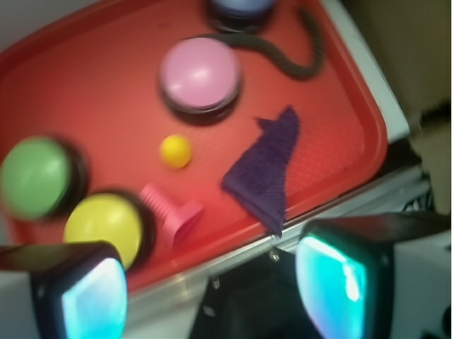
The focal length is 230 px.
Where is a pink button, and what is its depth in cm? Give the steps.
Location: (200, 72)
Edges: (160, 73), (239, 73)
Size in the image = 239 − 160 = 79 px
Actual size ≈ 7.6 cm
Distance from the camera = focal length × actual size ÷ size in the image = 230 × 7.6 ÷ 79 = 22.1 cm
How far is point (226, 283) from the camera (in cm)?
21.5
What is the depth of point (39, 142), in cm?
21.4
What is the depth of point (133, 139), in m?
0.245
